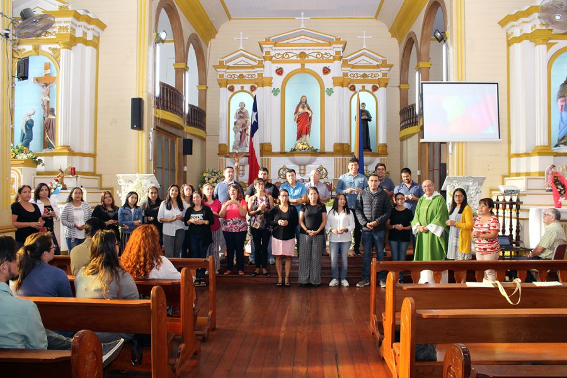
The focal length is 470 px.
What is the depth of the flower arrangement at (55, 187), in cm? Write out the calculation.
Edges: (56, 178), (56, 195)
Physical size ≈ 28.0 cm
Apparent size = 195 − 178 = 17 px
Depth = focal length × physical size / apparent size = 470 × 28.0 / 17 = 774.1 cm
